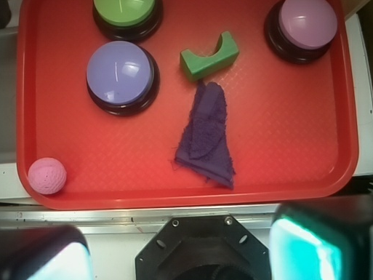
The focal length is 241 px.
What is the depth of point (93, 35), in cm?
30.4
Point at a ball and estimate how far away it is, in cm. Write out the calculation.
Position in the image: (47, 176)
Endpoints: (44, 195), (49, 158)
Size in the image = sqrt((49 - 44)^2 + (195 - 158)^2) = 37 px
Actual size ≈ 4.1 cm
Depth = focal length * actual size / size in the image = 241 * 4.1 / 37 = 26.7 cm
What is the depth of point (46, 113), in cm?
29.7
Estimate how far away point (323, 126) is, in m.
0.30
